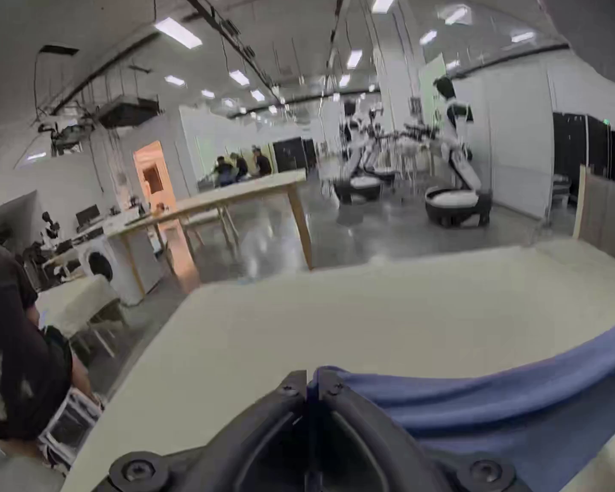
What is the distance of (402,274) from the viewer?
84.2 centimetres

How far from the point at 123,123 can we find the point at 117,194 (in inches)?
82.13

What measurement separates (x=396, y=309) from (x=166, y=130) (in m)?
7.263

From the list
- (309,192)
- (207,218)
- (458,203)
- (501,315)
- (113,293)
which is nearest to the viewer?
(501,315)

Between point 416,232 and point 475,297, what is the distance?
1.793 meters

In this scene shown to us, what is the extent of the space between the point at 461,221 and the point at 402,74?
4.398 m

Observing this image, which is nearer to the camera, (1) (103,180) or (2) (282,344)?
(2) (282,344)

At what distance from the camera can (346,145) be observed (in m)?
3.491

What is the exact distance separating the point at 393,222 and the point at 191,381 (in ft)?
8.543

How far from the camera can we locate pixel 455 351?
0.476 meters

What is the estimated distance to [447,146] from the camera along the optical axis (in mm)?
2032

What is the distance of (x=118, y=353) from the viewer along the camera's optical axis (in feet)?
4.324

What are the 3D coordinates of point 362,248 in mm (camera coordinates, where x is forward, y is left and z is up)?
(2226, -515, -18)

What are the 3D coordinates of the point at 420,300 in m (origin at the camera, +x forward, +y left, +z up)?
(0.685, -0.352, -0.164)

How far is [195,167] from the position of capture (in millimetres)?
6094

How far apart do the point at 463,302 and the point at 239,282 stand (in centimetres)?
86.3

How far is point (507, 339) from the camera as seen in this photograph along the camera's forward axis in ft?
1.474

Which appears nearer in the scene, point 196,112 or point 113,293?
point 113,293

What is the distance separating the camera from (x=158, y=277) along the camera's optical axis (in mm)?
2325

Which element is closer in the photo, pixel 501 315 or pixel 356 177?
pixel 501 315

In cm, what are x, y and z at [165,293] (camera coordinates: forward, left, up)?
(211.6, 141.3, -44.4)

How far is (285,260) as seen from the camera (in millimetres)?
2320

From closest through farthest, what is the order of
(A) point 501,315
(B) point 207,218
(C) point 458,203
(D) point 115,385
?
1. (A) point 501,315
2. (D) point 115,385
3. (C) point 458,203
4. (B) point 207,218
